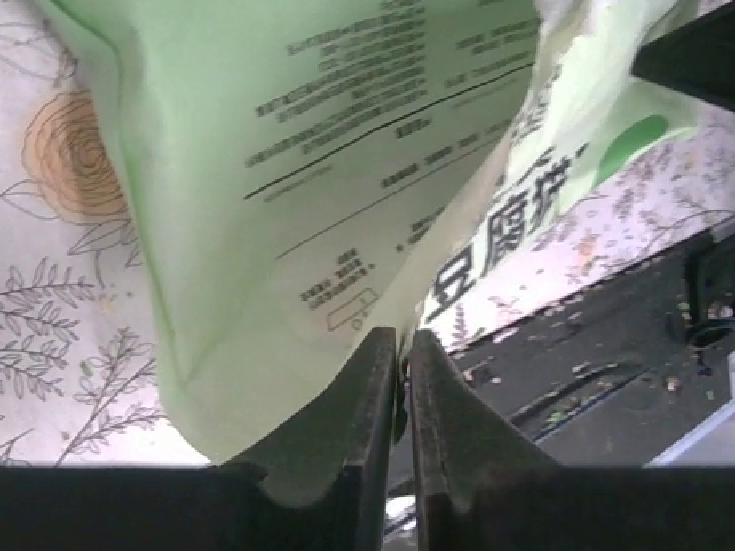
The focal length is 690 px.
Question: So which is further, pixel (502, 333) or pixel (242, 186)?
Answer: pixel (502, 333)

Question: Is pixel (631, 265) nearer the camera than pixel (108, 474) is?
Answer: nope

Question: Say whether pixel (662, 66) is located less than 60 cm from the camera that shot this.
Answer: yep

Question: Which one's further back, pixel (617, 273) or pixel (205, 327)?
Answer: pixel (617, 273)

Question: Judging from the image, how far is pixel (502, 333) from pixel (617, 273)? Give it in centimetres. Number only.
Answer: 9

